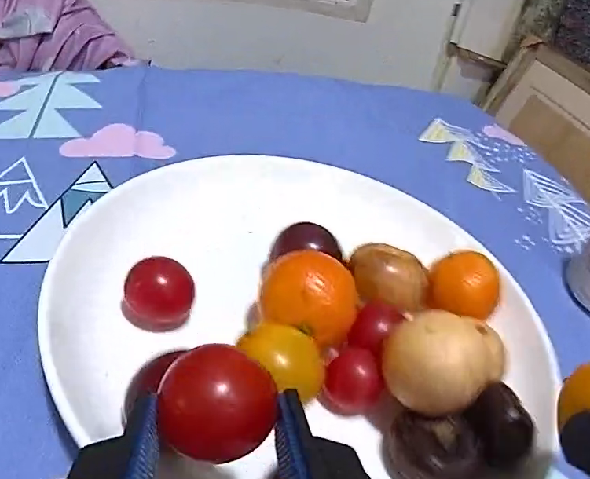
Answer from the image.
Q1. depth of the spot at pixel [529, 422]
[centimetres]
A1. 17.6 centimetres

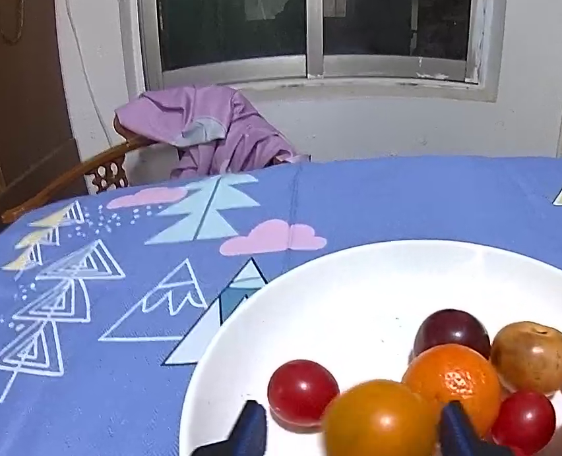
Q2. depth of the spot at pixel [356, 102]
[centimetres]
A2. 121.6 centimetres

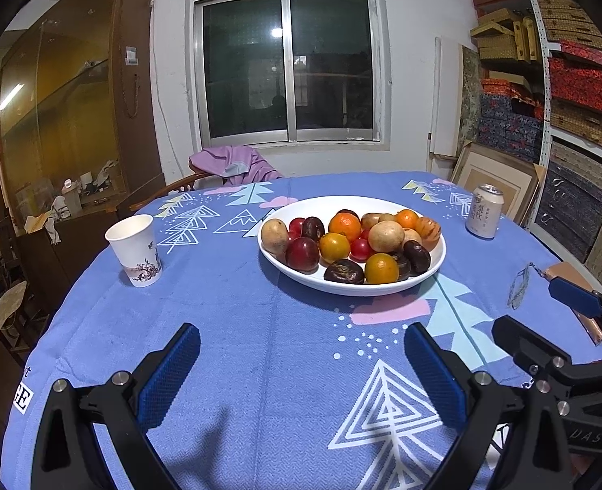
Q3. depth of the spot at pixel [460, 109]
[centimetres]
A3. 120.2 centimetres

